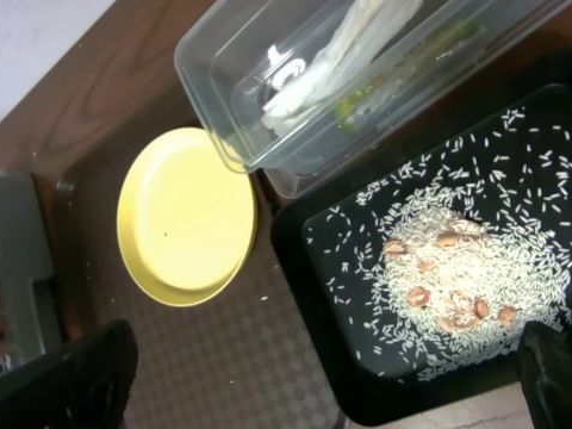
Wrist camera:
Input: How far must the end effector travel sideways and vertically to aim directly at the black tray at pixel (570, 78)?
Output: Right by 0.176 m, then up by 0.045 m.
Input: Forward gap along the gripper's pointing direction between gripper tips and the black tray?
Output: 0.218 m.
